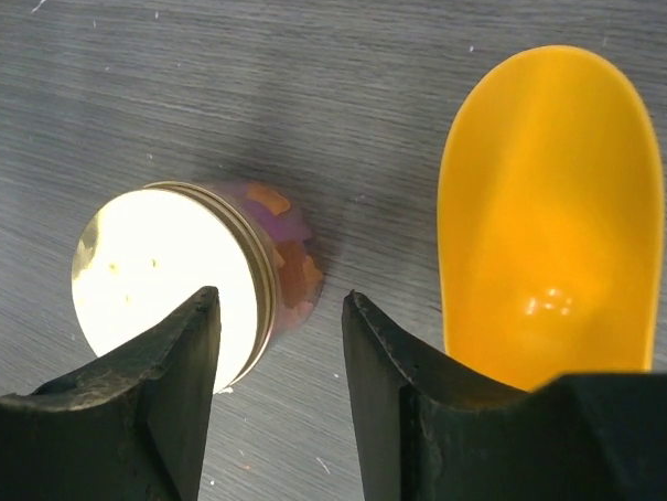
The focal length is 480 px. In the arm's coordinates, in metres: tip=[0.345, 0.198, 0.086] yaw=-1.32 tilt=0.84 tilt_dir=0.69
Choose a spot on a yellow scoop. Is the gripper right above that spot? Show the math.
Yellow scoop: at (553, 202)
Spot straight below the gripper: (353, 262)
Error right in the picture ≈ 0.076 m
Error up in the picture ≈ 0.030 m
Picture right, in the arm's axes = (cos(yaw), sin(yaw)) = (cos(-1.32), sin(-1.32)) = (0.248, -0.969)
Picture up, in the arm's axes = (-sin(yaw), cos(yaw)) = (0.969, 0.248)
Move = error right × picture right + error up × picture up = 0.076 × (0.248, -0.969) + 0.030 × (0.969, 0.248) = (0.048, -0.066) m
Target = tip + move = (0.345, 0.198) + (0.048, -0.066) = (0.393, 0.132) m
Distance to move = √(0.048² + (-0.066)²) = 0.082 m
Lined up (within 0.02 m)? 0.082 ≥ 0.02, so no
